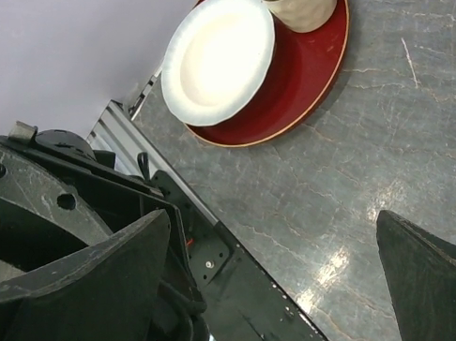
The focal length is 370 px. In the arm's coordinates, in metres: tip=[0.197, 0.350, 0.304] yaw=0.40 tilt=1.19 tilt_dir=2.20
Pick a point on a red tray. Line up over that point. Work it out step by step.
Red tray: pixel (302, 68)
Spot straight below the gripper: (407, 247)
Gap right in the image ≈ -0.113 m
Gap up in the image ≈ 0.242 m
Image right, in the arm's axes = (cos(yaw), sin(yaw)) = (cos(0.40), sin(0.40)) = (0.921, 0.389)
Image up, in the arm's axes = (-sin(yaw), cos(yaw)) = (-0.389, 0.921)
Move = gap right × image right + gap up × image up = -0.113 × (0.921, 0.389) + 0.242 × (-0.389, 0.921) = (-0.198, 0.179) m
Target = tip + move = (0.197, 0.350) + (-0.198, 0.179) = (-0.001, 0.529) m
Distance to move = √((-0.198)² + 0.179²) = 0.267 m
Lined up already (within 0.02 m)? 0.267 ≥ 0.02, so no
